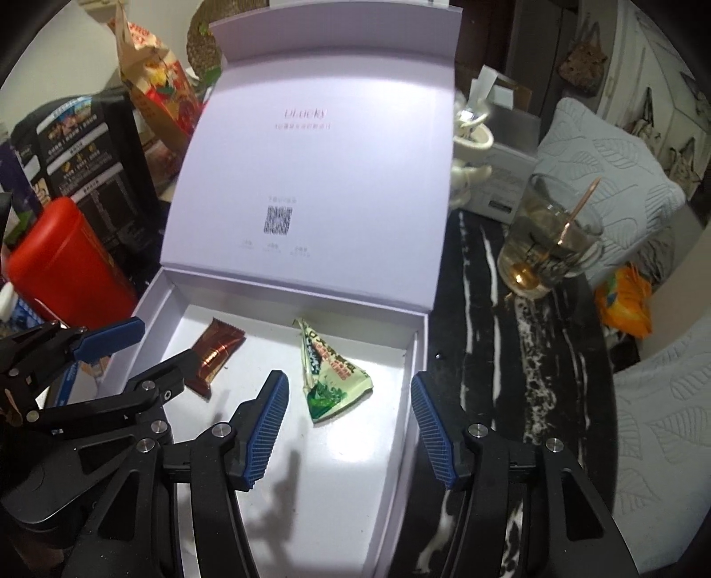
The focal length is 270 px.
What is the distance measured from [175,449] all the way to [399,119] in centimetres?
22.3

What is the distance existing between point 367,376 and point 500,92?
479 mm

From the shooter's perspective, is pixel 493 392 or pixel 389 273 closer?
pixel 389 273

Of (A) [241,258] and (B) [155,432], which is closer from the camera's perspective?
(B) [155,432]

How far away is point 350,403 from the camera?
19.1cm

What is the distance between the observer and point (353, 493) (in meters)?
0.154

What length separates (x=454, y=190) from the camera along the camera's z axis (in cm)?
21.8

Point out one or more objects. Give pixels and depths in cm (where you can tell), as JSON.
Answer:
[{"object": "dark desk", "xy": [502, 320], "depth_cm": 23.3}, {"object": "green triangular packet", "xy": [331, 373], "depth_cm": 18.2}, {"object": "raised lid", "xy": [320, 177], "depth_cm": 17.2}, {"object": "glass", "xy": [549, 240]}]

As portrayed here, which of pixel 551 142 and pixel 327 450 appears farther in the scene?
pixel 551 142

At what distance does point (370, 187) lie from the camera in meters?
0.168

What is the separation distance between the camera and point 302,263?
0.578ft

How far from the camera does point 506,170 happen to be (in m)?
0.255

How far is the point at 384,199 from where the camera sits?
0.549 feet

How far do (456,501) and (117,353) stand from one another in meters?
0.276

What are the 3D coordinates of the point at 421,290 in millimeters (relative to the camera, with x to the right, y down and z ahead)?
(45, -8, 168)

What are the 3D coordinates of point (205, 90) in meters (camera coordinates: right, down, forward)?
(-0.240, -0.353, 0.303)

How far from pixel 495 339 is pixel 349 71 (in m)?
0.266

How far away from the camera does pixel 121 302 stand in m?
0.207
